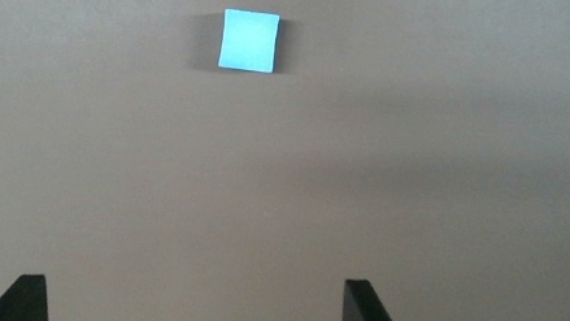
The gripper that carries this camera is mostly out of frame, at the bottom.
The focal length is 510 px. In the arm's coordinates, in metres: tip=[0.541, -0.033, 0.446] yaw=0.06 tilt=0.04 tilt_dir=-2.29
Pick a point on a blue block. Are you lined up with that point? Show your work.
Blue block: at (249, 39)
Spot straight below the gripper: (229, 126)
Gap right in the image: about 0.026 m
Gap up in the image: about 0.101 m
Image right, in the arm's axes = (cos(yaw), sin(yaw)) = (cos(0.06), sin(0.06)) = (0.998, 0.060)
Image up, in the arm's axes = (-sin(yaw), cos(yaw)) = (-0.060, 0.998)
Move = gap right * image right + gap up * image up = 0.026 * (0.998, 0.060) + 0.101 * (-0.060, 0.998) = (0.020, 0.102) m
Goal = tip + move = (0.541, -0.033) + (0.020, 0.102) = (0.561, 0.069) m
Distance to move = sqrt(0.020^2 + 0.102^2) = 0.104 m
Lined up (within 0.02 m)? 0.104 >= 0.02, so no
